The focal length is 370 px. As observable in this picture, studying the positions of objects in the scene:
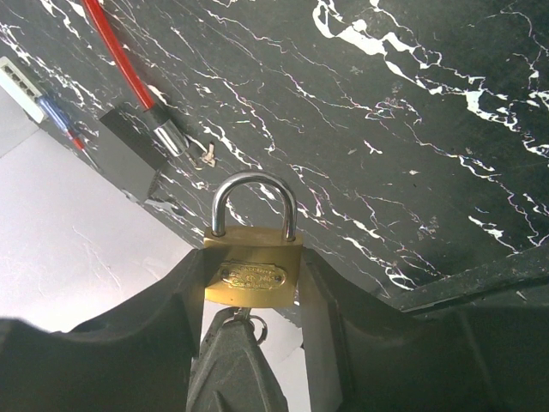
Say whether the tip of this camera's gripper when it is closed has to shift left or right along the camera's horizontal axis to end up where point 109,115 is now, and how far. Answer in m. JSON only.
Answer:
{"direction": "left", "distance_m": 0.207}

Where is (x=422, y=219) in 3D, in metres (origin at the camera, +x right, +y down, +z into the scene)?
(0.121, 0.011, 0.310)

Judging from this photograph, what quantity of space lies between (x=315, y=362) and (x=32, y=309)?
73.9 cm

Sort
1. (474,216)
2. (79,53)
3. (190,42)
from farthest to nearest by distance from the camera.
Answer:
(79,53)
(190,42)
(474,216)

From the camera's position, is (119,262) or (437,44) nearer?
(437,44)

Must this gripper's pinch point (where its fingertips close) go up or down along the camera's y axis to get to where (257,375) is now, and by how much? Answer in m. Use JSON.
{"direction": "down", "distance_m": 0.058}

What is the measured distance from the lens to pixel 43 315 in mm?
661

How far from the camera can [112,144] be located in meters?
0.513

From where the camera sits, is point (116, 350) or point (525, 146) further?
point (525, 146)

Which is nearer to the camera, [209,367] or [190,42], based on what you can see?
[209,367]

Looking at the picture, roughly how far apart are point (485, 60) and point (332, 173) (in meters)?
0.154

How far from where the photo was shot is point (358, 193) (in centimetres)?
33.1

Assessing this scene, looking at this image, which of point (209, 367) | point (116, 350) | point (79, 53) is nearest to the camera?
point (116, 350)

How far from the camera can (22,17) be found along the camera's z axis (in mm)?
452

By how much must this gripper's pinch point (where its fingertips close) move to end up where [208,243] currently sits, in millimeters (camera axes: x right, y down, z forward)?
(-11, -5, -12)

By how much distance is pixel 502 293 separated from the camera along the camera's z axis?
1.060ft

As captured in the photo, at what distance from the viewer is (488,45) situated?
0.192 meters

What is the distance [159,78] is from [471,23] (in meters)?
0.288

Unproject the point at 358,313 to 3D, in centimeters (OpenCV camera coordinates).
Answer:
(1.8, 2.3, 8.0)

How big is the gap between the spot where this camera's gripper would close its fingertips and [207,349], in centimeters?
5.3

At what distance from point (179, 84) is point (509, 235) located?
31.2 cm

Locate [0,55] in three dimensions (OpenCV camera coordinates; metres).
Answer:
(-0.449, -0.247, 0.588)

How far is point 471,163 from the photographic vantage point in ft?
0.807

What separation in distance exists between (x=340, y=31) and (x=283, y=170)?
16.0 centimetres

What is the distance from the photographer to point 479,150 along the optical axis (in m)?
0.236

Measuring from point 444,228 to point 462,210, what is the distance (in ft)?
0.093

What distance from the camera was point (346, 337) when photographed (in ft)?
0.225
